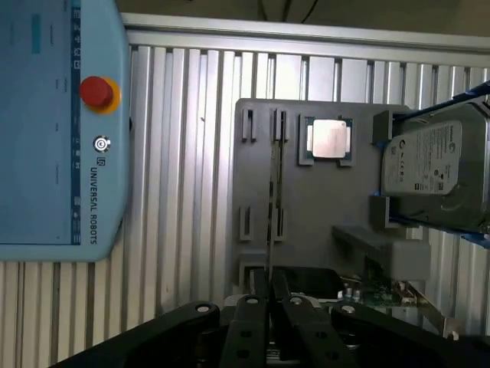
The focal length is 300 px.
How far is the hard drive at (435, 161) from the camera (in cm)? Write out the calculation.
Real size ≈ 9.9 cm
Opposite edges: (435, 111), (435, 225)
Apparent size = 225 − 111 = 114 px
Depth = focal length × real size / apparent size = 300 × 9.9 / 114 = 26.1 cm
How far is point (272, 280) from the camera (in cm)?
13.8
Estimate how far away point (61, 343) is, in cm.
35.0
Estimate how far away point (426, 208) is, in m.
0.271
